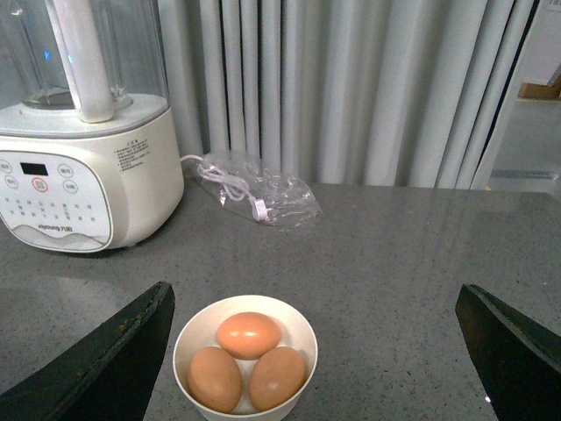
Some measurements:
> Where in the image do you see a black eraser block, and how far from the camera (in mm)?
Not visible.
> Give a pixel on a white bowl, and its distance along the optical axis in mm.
column 180, row 352, 287 millimeters
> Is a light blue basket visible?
No.
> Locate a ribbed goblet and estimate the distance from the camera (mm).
Not in the image.
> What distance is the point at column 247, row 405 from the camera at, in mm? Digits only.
283
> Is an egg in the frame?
Yes.
